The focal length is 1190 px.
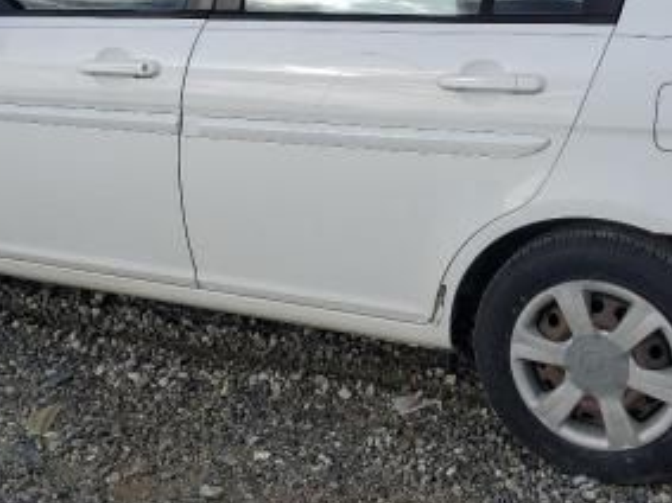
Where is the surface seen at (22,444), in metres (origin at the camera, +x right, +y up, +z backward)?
(-0.89, -0.54, -3.44)

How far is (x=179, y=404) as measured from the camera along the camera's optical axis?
3.63m

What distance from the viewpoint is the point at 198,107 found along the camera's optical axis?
325cm

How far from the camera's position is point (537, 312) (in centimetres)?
307

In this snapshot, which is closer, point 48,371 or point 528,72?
point 528,72

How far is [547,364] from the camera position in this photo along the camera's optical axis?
3.11 meters

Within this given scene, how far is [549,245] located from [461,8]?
647 millimetres

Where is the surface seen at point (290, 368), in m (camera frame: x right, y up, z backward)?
(-0.14, -0.37, -3.84)

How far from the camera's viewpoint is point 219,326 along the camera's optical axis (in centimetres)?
411

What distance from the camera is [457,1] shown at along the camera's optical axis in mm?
3036

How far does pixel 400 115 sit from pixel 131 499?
1220 millimetres

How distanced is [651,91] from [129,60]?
4.73 ft

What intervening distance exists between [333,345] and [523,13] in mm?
1463

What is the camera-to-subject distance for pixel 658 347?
9.83 feet

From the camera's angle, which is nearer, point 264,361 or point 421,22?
point 421,22

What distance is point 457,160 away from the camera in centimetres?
300

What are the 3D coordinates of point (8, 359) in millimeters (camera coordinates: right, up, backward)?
(-1064, -347, -3925)

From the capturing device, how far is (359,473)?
10.8ft

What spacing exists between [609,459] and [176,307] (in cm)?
173

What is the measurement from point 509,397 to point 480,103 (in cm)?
79

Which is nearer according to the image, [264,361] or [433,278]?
[433,278]
